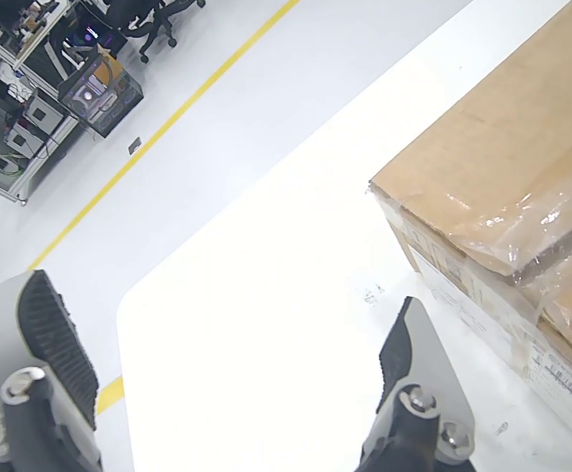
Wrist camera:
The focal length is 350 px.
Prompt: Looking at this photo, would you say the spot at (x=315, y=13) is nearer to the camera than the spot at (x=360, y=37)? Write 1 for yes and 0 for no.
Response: 0

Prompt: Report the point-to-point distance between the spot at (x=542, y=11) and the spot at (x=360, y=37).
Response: About 1.33 meters

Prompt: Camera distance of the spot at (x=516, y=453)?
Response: About 0.27 meters

